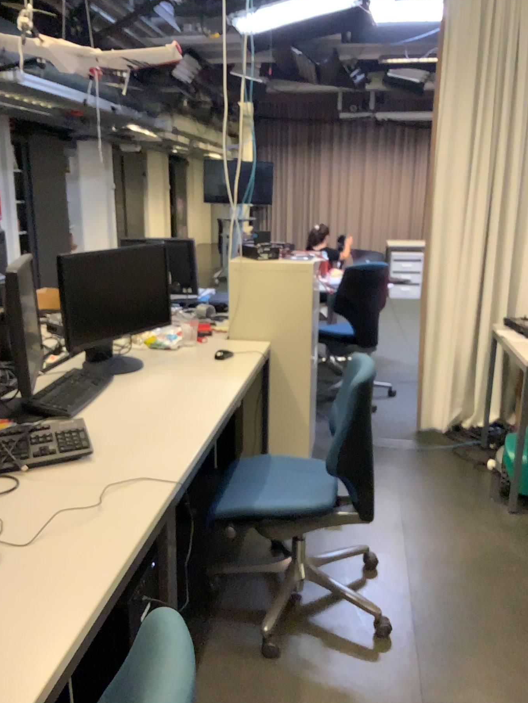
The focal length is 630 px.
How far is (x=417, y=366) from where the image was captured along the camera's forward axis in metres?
3.93

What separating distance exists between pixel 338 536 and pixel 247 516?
28.0 inches

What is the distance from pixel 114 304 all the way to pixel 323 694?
1.57m

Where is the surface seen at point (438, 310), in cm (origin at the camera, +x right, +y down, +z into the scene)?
(103, -24, 375)

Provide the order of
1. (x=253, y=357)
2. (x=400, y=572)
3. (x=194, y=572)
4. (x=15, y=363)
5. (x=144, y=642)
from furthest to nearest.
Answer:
1. (x=253, y=357)
2. (x=400, y=572)
3. (x=194, y=572)
4. (x=15, y=363)
5. (x=144, y=642)

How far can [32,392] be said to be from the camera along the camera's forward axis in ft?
7.06

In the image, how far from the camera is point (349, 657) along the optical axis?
2.02 metres

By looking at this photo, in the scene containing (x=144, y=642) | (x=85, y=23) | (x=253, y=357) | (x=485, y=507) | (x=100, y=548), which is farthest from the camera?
(x=85, y=23)

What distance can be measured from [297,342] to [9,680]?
2.27m

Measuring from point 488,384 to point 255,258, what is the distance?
64.6 inches

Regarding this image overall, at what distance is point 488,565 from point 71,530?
1.81 metres

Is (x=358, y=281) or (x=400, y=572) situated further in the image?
(x=358, y=281)

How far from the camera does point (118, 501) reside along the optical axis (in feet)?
4.87

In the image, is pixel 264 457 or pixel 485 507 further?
pixel 485 507

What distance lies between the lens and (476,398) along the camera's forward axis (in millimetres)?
3793

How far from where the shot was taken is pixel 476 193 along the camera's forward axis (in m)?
3.57

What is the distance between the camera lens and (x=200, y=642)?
79.8 inches

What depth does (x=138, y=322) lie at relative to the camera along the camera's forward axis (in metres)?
2.64

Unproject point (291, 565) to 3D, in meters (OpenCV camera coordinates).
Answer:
(0.10, 0.77, 2.26)

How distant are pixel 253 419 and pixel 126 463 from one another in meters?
1.47

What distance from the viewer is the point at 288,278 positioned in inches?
118

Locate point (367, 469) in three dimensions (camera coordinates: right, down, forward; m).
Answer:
(0.35, 0.40, 2.12)

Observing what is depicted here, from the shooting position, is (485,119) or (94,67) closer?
(94,67)
